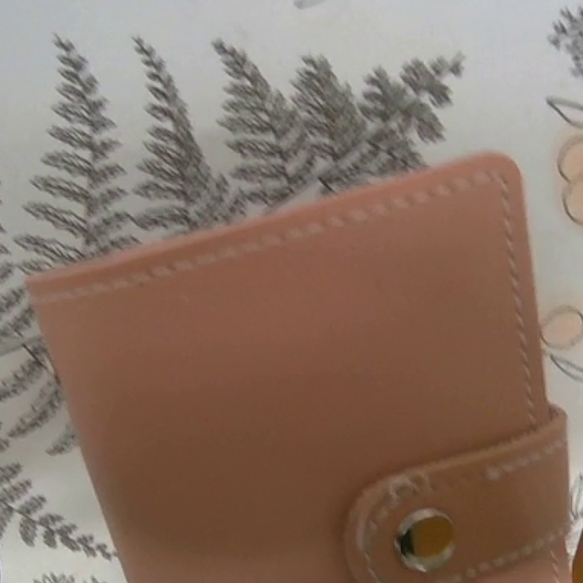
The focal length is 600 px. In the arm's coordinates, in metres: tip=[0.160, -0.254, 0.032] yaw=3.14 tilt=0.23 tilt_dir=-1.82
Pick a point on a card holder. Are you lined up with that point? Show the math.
Card holder: at (308, 447)
Where the gripper would land: (282, 543)
Offset right in the picture ≈ 0.004 m
Offset up in the picture ≈ 0.016 m
Picture right, in the arm's axes = (cos(yaw), sin(yaw)) = (cos(3.14), sin(3.14)) = (-1.000, 0.002)
Picture up, in the arm's axes = (-sin(yaw), cos(yaw)) = (-0.002, -1.000)
Move = offset right × picture right + offset up × picture up = 0.004 × (-1.000, 0.002) + 0.016 × (-0.002, -1.000) = (-0.004, -0.016) m
Target = tip + move = (0.160, -0.254) + (-0.004, -0.016) = (0.156, -0.270) m
Distance to move = √((-0.004)² + (-0.016)²) = 0.016 m
Lined up (within 0.02 m)? 0.016 < 0.02, so yes
